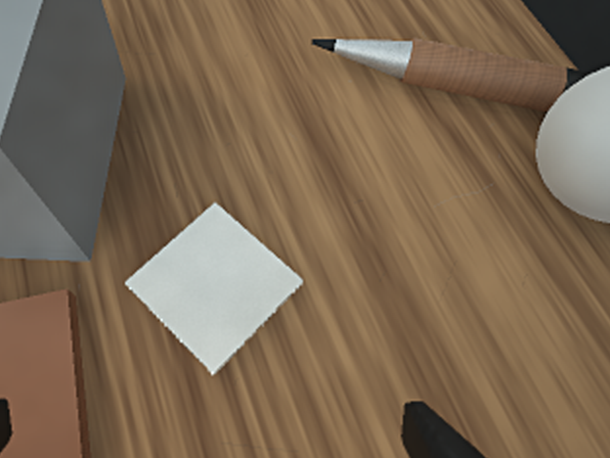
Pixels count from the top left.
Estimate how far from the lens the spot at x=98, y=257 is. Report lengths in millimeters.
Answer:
174 mm
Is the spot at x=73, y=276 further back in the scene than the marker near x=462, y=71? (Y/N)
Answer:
N
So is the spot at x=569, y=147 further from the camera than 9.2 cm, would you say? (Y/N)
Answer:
Y
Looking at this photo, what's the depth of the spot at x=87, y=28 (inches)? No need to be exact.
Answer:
6 in
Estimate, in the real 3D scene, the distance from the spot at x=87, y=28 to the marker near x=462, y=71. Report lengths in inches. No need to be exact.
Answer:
6 in
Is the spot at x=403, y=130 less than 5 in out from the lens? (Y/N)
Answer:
N
